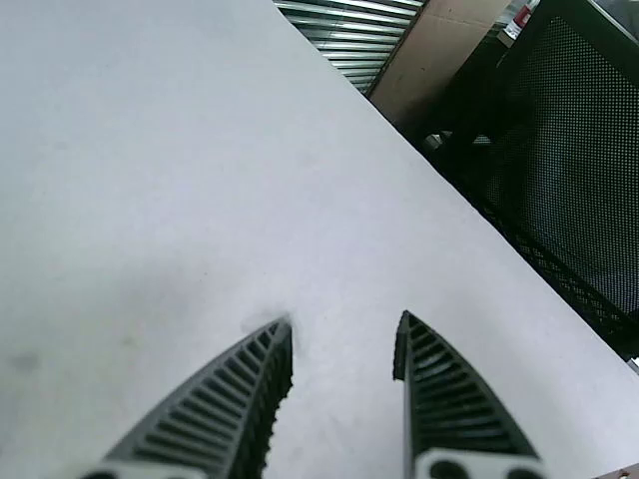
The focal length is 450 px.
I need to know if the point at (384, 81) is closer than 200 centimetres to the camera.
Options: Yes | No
Yes
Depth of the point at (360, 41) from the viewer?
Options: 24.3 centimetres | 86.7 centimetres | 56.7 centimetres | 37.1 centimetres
86.7 centimetres
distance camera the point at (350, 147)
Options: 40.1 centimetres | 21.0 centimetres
40.1 centimetres
